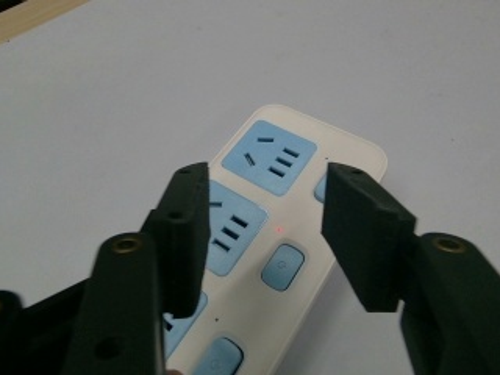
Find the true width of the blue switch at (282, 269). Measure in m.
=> It measures about 0.011 metres.
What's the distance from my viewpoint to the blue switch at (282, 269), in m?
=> Approximately 0.130 metres.
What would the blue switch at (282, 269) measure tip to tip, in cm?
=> I'd guess 1.7 centimetres.
